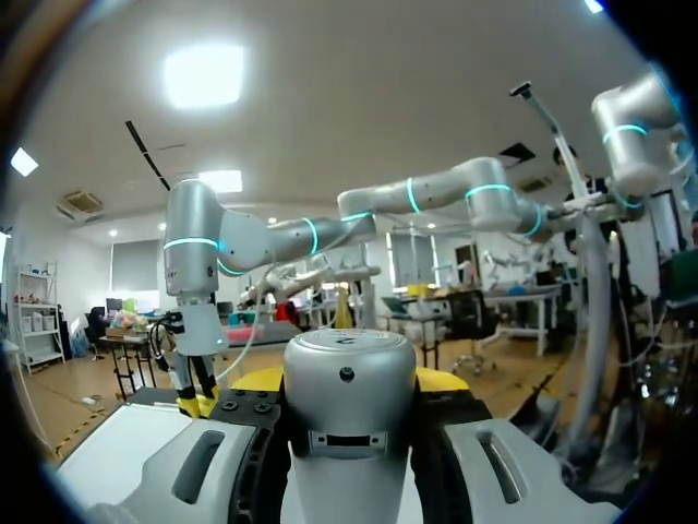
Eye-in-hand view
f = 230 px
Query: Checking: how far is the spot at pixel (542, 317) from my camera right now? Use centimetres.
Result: Close to 201.6 centimetres.
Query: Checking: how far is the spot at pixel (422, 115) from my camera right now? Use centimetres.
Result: Close to 188.7 centimetres.
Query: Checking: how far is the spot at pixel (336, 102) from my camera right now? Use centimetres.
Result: Close to 168.8 centimetres.
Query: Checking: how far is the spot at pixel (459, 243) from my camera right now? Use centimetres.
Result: Close to 529.5 centimetres.
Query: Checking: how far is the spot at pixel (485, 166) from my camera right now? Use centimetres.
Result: Close to 45.1 centimetres.
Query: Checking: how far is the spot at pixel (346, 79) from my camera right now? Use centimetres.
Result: Close to 140.6 centimetres.
